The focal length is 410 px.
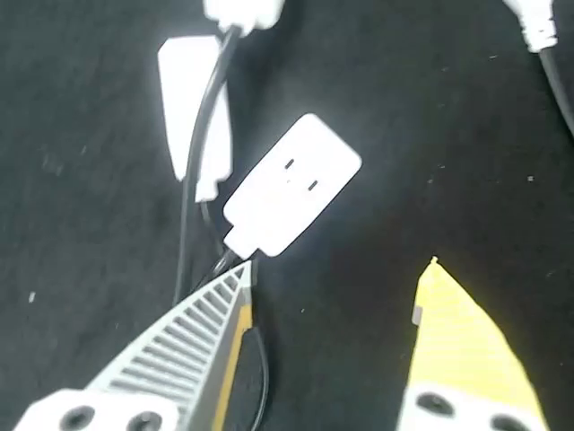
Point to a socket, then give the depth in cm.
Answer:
(291, 184), 14.9 cm

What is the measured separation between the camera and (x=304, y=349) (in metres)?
0.169

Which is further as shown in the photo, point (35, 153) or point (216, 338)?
point (35, 153)

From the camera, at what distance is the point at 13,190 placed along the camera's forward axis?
16.9cm

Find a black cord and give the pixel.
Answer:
(195, 150)

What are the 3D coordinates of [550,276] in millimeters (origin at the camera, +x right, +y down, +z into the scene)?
(114, 28, 171)

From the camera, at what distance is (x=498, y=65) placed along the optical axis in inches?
6.77

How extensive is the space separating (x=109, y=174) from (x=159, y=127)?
0.092 feet

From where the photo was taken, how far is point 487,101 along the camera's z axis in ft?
0.563

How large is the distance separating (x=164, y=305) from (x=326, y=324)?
0.067m

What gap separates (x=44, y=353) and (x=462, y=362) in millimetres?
160

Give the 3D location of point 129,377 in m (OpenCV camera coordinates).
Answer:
(-0.030, 0.034, 0.083)

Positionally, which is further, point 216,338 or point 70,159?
point 70,159

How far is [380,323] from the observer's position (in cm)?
17.0

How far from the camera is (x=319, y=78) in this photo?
17.1 centimetres

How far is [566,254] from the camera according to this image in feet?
0.561

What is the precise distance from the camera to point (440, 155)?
17.1 centimetres

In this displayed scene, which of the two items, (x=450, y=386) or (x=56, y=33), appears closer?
(x=450, y=386)

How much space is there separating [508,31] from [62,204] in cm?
20.0
